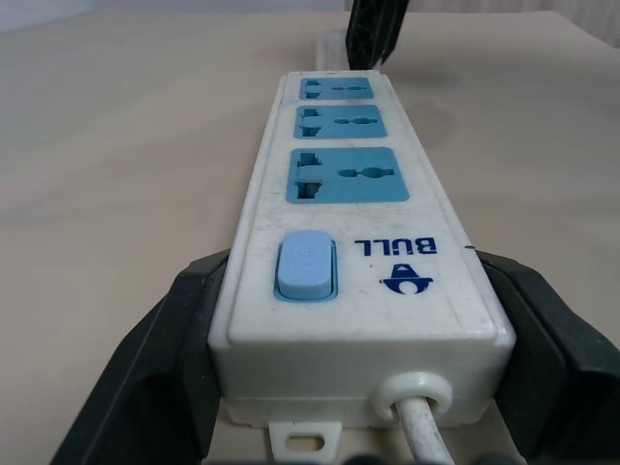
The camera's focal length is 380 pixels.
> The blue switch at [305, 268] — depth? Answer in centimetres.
Approx. 7.5 centimetres.
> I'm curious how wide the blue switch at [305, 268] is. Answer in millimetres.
Approx. 12 millimetres.
